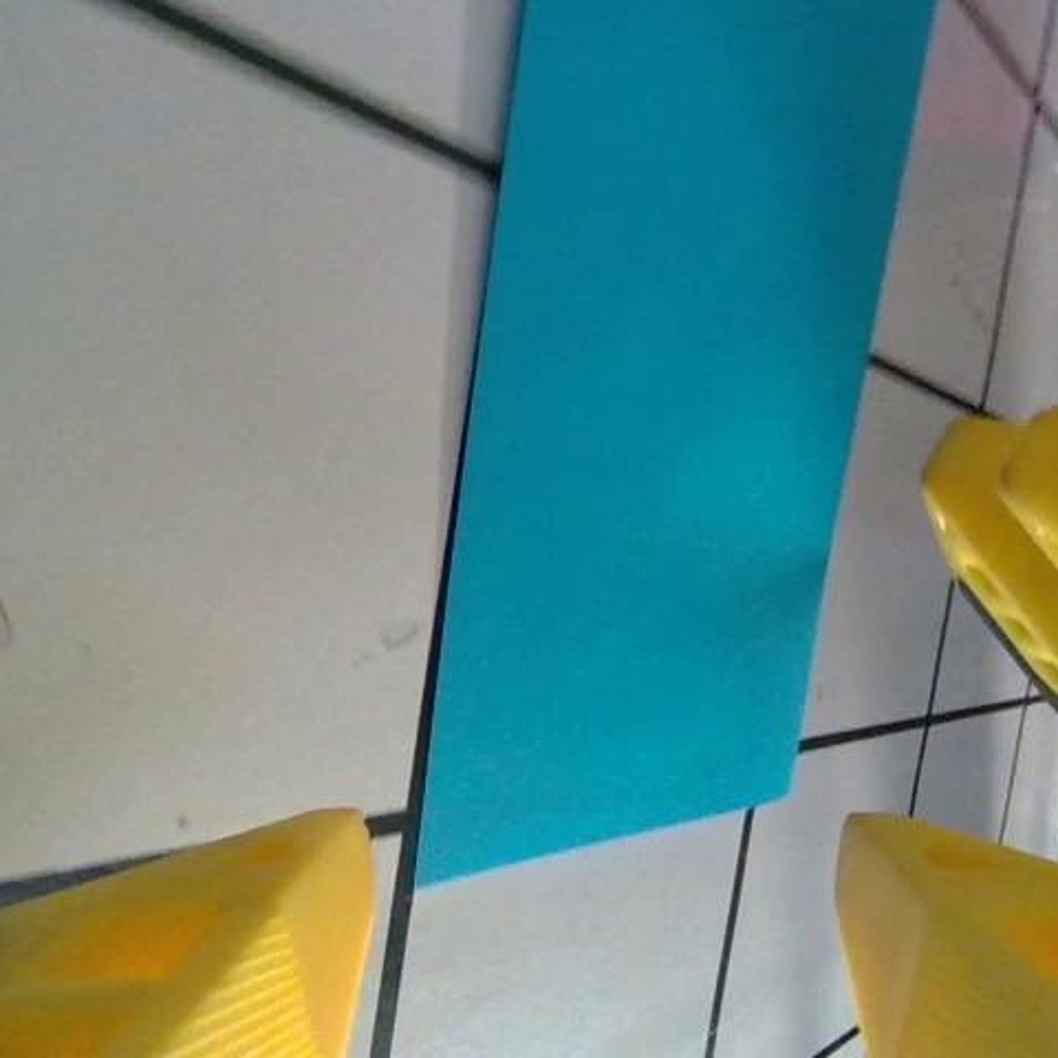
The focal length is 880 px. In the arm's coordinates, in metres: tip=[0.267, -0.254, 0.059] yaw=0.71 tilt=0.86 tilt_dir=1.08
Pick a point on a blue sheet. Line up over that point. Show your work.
Blue sheet: at (708, 148)
Spot straight below the gripper: (350, 727)
Gap right in the image ≈ 0.080 m
Gap up in the image ≈ 0.093 m
Image right, in the arm's axes = (cos(yaw), sin(yaw)) = (cos(0.71), sin(0.71)) = (0.758, 0.652)
Image up, in the arm's axes = (-sin(yaw), cos(yaw)) = (-0.652, 0.758)
Move = gap right × image right + gap up × image up = 0.080 × (0.758, 0.652) + 0.093 × (-0.652, 0.758) = (0.000, 0.123) m
Goal = tip + move = (0.267, -0.254) + (0.000, 0.123) = (0.267, -0.131) m
Distance to move = √(0.000² + 0.123²) = 0.123 m
Lined up to begin with (within 0.02 m)? 0.123 ≥ 0.02, so no
